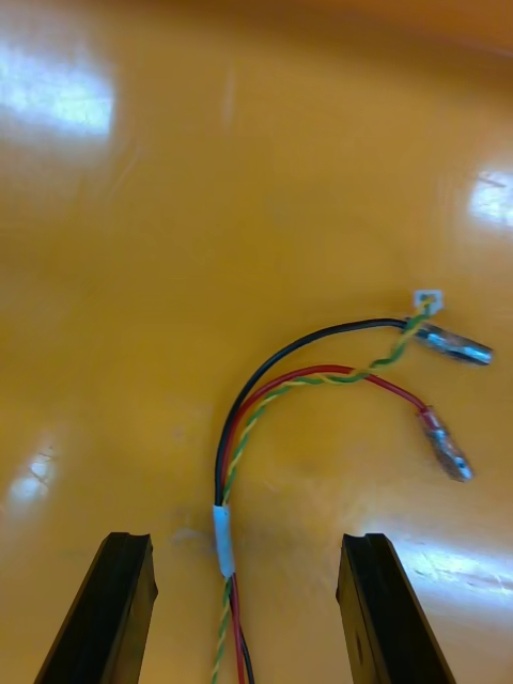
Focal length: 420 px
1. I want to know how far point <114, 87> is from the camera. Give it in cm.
9.5
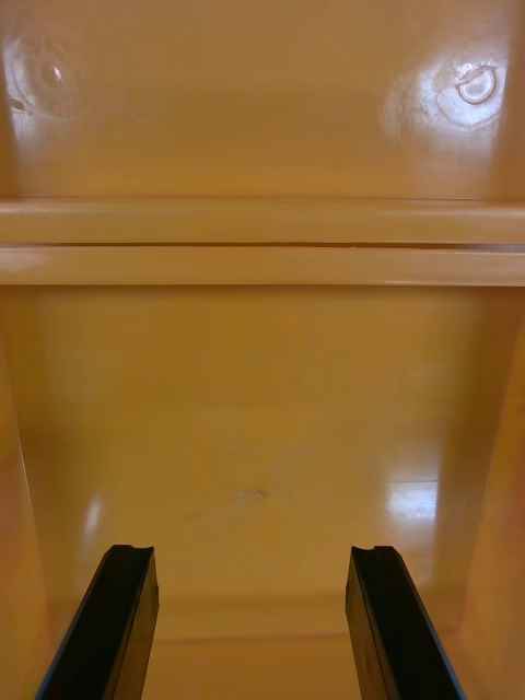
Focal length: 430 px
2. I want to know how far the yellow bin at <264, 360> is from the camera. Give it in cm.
25.4
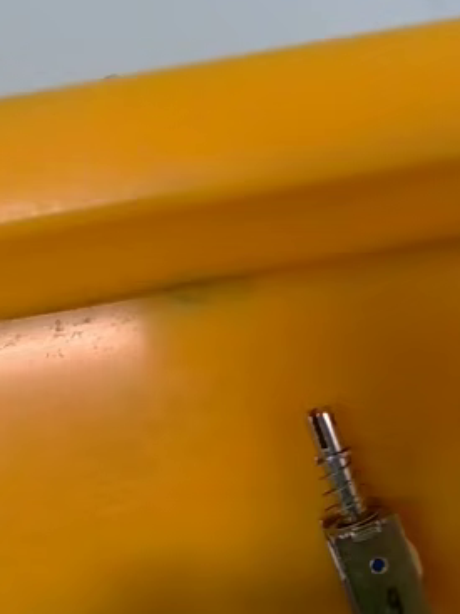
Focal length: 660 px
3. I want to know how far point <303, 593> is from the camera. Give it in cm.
13.5
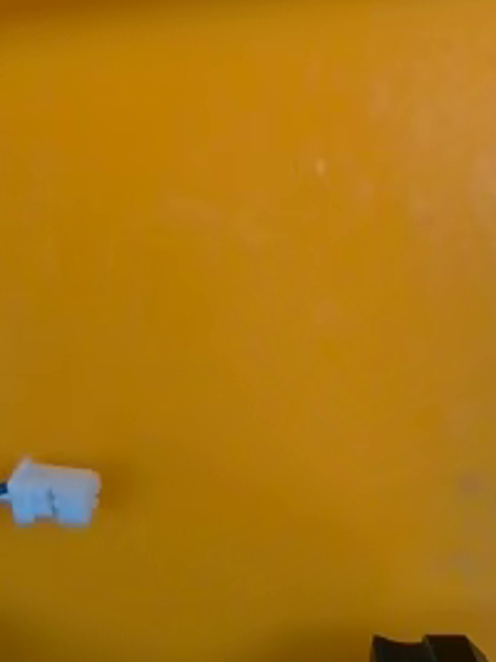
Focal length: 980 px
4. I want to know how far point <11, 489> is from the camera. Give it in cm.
10.6
